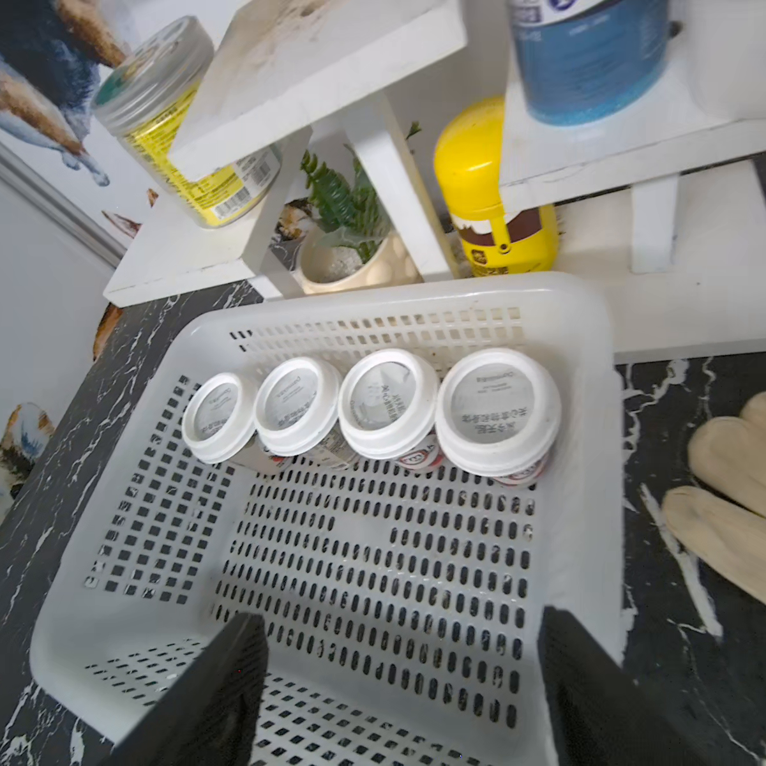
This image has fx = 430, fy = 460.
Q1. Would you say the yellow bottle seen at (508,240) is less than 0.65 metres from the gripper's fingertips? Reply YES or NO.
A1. YES.

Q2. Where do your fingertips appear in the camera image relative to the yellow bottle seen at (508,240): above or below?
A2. In the camera image, the fingertips are below the yellow bottle seen at (508,240).

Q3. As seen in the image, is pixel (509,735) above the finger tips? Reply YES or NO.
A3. NO.

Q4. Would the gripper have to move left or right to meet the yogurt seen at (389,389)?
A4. From what I can see, left.

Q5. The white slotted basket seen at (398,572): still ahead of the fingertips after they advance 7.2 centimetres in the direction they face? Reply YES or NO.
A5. YES.

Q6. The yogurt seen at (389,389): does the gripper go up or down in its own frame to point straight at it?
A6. You'd move down.

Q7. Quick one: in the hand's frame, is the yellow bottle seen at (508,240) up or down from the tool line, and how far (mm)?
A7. Go 38 millimetres up.

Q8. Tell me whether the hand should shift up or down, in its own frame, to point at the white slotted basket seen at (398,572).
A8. You'd move down.

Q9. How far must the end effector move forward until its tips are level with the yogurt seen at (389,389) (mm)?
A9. Still 194 millimetres.

